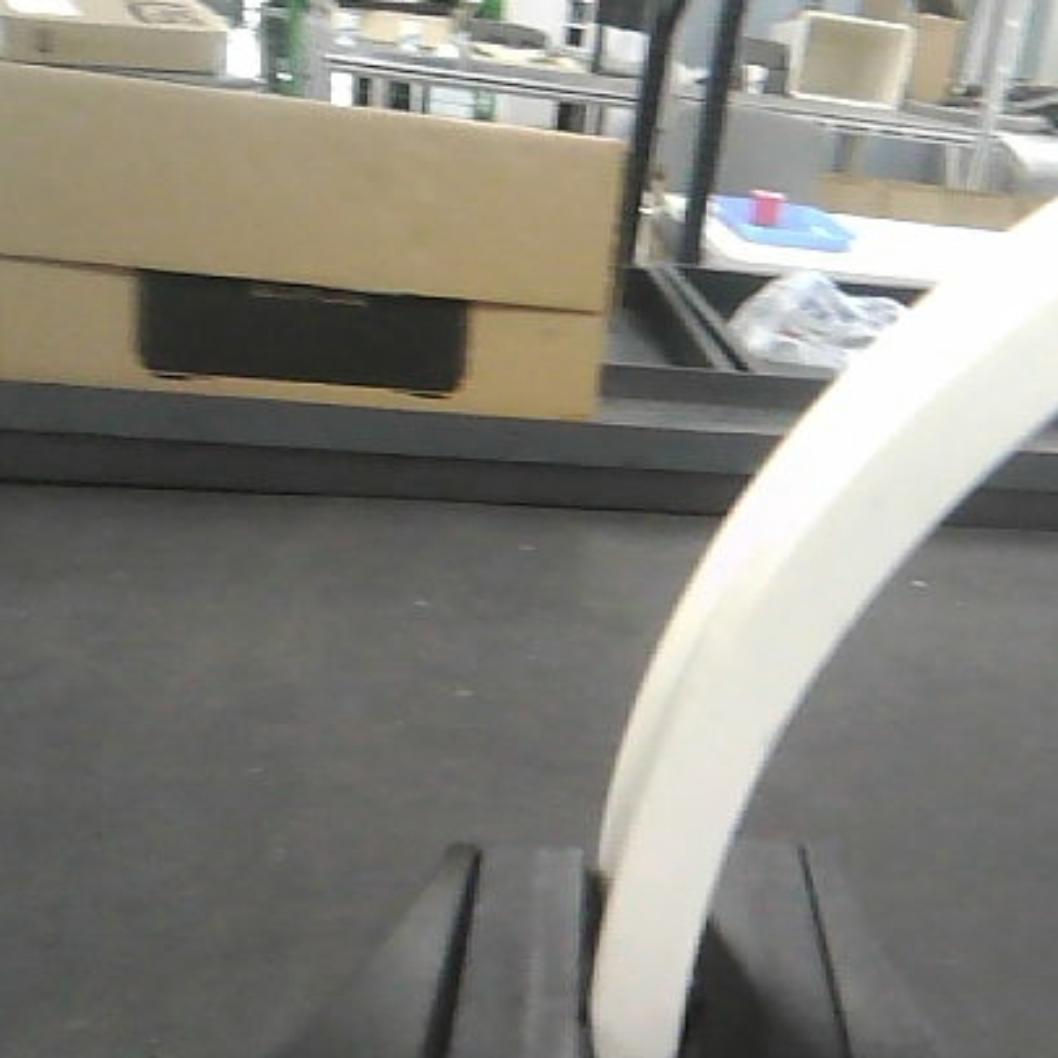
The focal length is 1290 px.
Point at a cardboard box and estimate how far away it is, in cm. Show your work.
Position in the image: (170, 235)
Endpoints: (266, 395), (295, 99)
Apparent size = √((295 - 266)² + (395 - 99)²) = 297 px
Physical size ≈ 21.1 cm
Distance from the camera = focal length × physical size / apparent size = 1290 × 21.1 / 297 = 91.6 cm
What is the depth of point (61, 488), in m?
0.952
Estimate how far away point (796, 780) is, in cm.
74.9
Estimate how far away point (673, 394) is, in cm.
129.3
